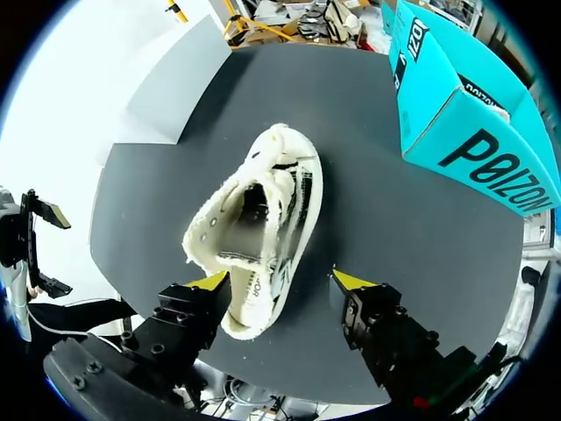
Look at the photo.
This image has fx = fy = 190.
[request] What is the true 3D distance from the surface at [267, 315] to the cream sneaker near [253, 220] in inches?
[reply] Around 3.9 inches.
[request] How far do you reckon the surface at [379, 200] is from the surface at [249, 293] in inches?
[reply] Around 7.8 inches.
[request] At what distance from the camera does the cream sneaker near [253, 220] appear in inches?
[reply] Around 7.0 inches.
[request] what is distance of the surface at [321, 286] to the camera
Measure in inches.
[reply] Around 8.4 inches.
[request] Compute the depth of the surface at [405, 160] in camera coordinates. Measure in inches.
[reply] Around 8.3 inches.
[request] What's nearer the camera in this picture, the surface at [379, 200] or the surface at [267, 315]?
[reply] The surface at [267, 315].
